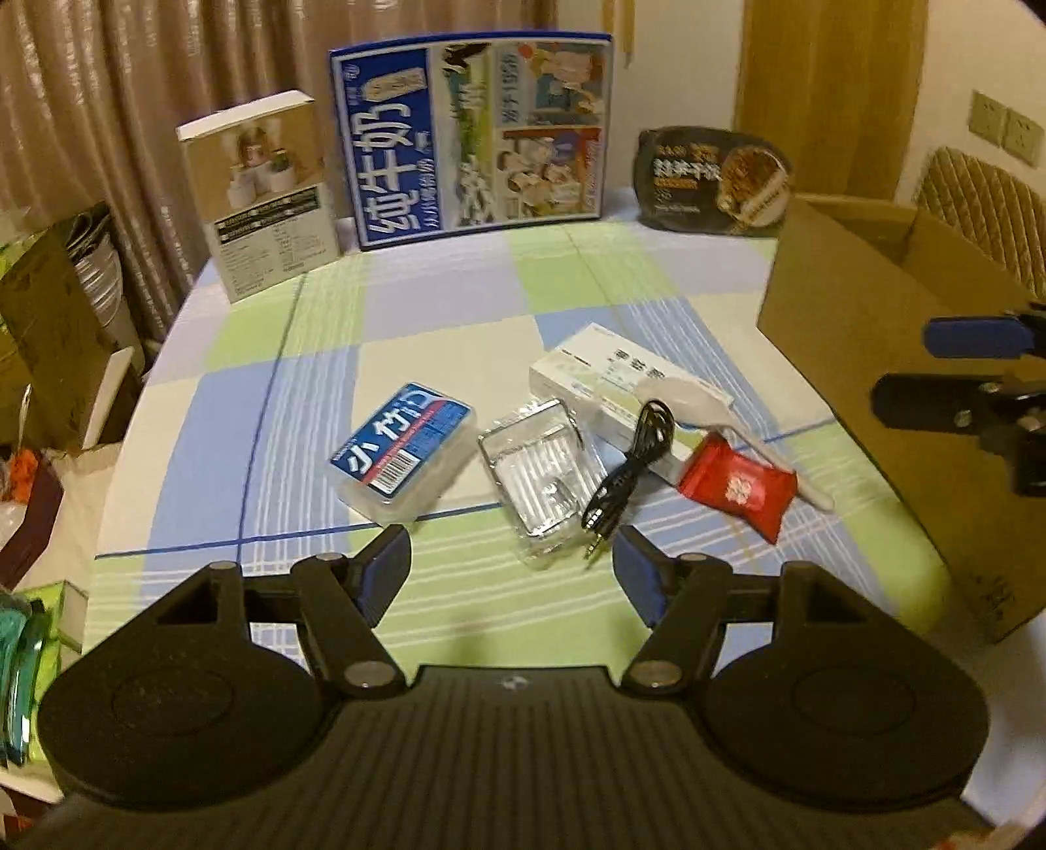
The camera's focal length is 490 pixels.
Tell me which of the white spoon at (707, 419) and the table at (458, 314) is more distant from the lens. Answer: the table
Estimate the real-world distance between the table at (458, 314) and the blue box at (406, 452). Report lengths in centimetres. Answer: around 17.6 centimetres
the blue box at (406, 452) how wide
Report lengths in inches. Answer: around 2.4 inches
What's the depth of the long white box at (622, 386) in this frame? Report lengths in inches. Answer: around 11.9 inches
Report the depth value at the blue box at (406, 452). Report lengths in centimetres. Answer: around 25.9 centimetres
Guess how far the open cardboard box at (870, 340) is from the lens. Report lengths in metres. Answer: around 0.261 metres
